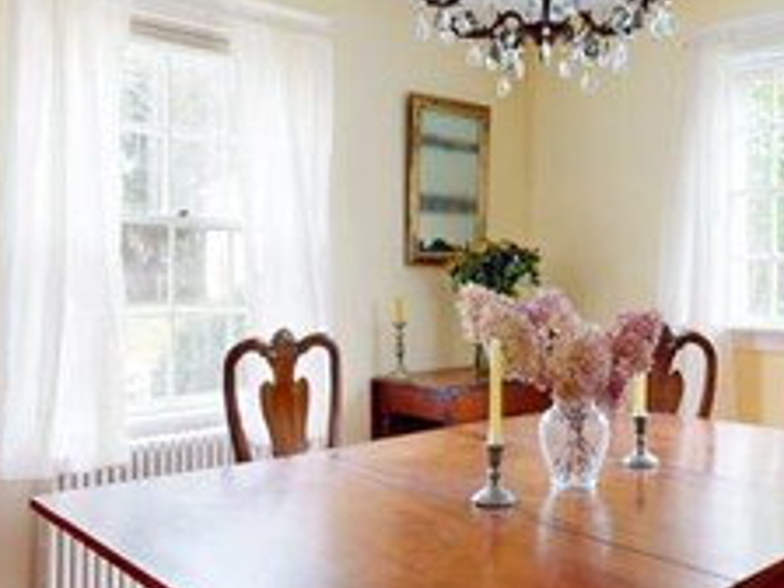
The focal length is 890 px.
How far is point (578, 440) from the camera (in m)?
1.900
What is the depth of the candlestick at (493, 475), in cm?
180.9
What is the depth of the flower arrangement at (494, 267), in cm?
388.1
